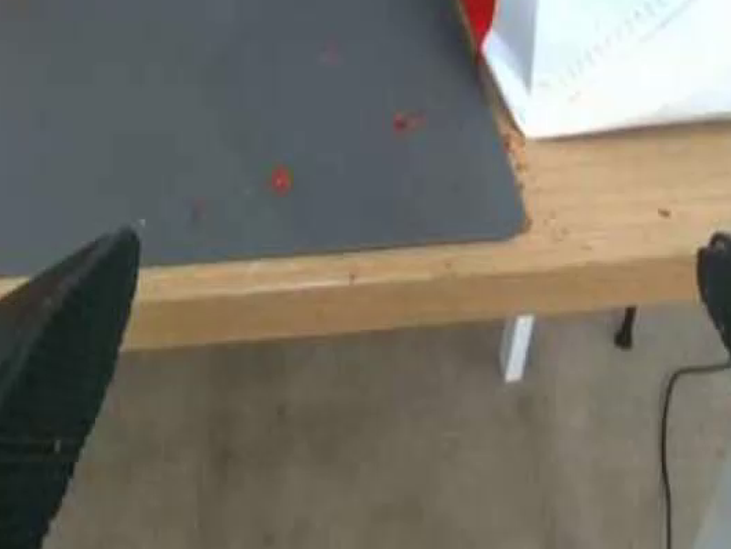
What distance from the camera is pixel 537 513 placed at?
1143mm

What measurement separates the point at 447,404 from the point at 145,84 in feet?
3.245

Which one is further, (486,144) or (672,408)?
(672,408)

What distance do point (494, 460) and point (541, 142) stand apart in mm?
932

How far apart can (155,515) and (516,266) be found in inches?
39.04

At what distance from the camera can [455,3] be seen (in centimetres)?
41.4

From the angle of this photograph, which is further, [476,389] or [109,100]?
[476,389]

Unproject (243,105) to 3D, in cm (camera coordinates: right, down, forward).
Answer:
(-6.3, -6.6, 34.4)

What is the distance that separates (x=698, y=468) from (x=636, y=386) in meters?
0.160

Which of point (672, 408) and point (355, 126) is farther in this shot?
point (672, 408)

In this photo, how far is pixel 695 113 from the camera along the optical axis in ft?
1.061

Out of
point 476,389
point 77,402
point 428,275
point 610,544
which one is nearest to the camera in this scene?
point 77,402

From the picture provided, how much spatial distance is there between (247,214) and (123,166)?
2.62 inches

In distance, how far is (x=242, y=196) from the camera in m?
0.302

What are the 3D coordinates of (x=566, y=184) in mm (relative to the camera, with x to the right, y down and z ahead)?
(93, -32, 309)

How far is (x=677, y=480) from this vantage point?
1.189 metres

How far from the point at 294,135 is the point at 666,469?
3.565 ft

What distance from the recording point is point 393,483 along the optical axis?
3.844ft

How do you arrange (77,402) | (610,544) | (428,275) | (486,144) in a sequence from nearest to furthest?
(77,402) < (428,275) < (486,144) < (610,544)

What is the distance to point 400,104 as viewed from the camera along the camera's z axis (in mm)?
349

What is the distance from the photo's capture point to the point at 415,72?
368 mm

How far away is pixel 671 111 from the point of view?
321mm

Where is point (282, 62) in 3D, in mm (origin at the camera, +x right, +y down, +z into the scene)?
(-47, -89, 371)
